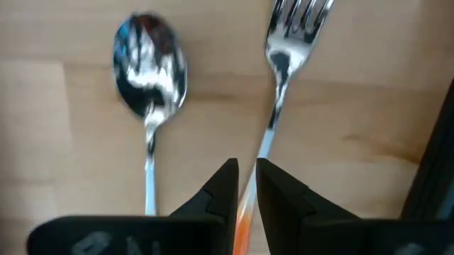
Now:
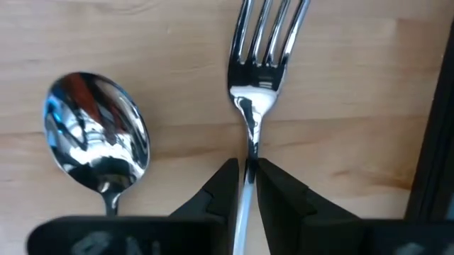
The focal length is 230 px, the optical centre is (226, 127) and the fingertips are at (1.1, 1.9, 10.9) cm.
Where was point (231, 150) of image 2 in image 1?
[259, 100]
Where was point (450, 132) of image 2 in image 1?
out of view
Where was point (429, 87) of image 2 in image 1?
[449, 66]
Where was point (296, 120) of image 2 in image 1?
[320, 79]
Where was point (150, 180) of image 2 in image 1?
[184, 119]
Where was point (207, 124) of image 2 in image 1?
[241, 74]
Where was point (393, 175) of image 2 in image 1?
[403, 147]
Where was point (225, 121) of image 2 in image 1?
[257, 73]
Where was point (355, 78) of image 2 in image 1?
[377, 48]
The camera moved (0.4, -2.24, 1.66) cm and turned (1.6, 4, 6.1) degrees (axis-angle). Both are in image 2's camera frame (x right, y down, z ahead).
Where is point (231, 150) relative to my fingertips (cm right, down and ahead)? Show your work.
In image 1: (259, 100)
Lens distortion: small
Corrected for the turn = (259, 100) rotated by (-1.6, -4, -6.1) degrees = (240, 104)
Disparity in y = 104 - 150 = -46 px
Pixels from centre = 104 - 127 = -23 px
Depth = (focal length * move down - pixels from centre * move ahead) / disparity = (230 * (-2.24) - (-23) * 1.66) / (-46) = (-515.2 - (-38.18)) / (-46) = -477.02 / (-46) = 10.4 cm
Right of the camera = (x - centre x) * depth / focal length = (231 - 226) * 10.4 / 230 = 0.2 cm
Down from the camera = (y - centre y) * depth / focal length = (150 - 127) * 10.4 / 230 = 1.0 cm
Offset = (right, down, depth) - fingertips = (0.2, 1.0, 10.4) - (1.1, 1.9, 10.9) = (-0.9, -0.9, -0.5) cm
Between the fingers? yes
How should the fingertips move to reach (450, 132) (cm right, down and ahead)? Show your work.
In image 1: out of view, so can't triangulate
Depth ~ 11.5 cm
Right of the camera ~ 11.4 cm
Down from the camera ~ 0.3 cm
Offset = (right, down, depth) - fingertips = (11.4, 0.3, 11.5) - (1.1, 1.9, 10.9) = (10.3, -1.6, 0.6) cm
Between the fingers? no
